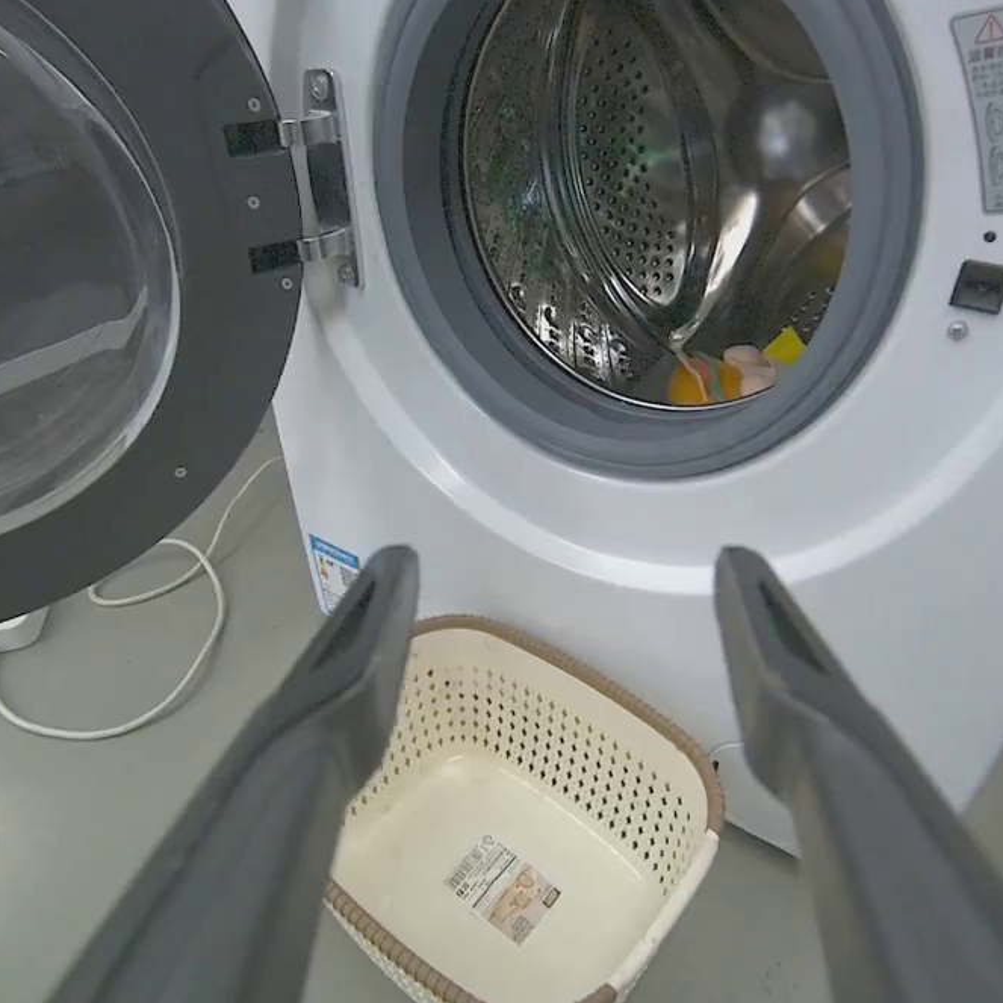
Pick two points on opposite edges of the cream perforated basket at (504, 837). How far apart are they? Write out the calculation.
True size ≈ 25.3 cm
Endpoints: (404, 990), (608, 681)
Apparent size = √((608 − 404)² + (990 − 681)²) = 370 px
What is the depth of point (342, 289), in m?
0.565
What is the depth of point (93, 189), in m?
0.374
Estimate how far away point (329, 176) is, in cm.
50.4
